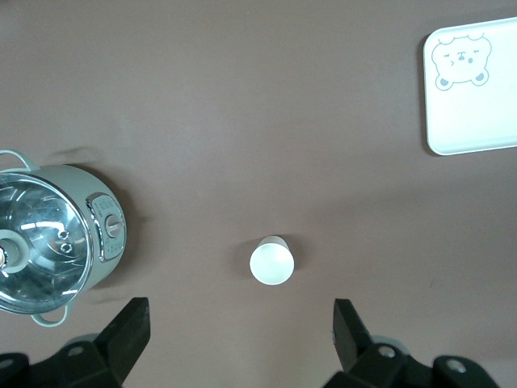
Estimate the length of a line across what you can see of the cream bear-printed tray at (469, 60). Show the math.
Actual size ≈ 22.0 cm
Opposite edges: (469, 24), (474, 150)
Apparent size = √((474 - 469)² + (150 - 24)²) = 126 px
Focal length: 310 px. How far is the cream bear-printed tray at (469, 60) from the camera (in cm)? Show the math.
Distance from the camera = focal length × actual size / apparent size = 310 × 22.0 / 126 = 54.1 cm
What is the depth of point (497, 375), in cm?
64.9
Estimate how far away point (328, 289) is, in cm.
63.7
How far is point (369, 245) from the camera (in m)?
0.618
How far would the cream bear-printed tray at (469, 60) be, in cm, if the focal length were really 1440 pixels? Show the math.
Distance from the camera = focal length × actual size / apparent size = 1440 × 22.0 / 126 = 251.4 cm
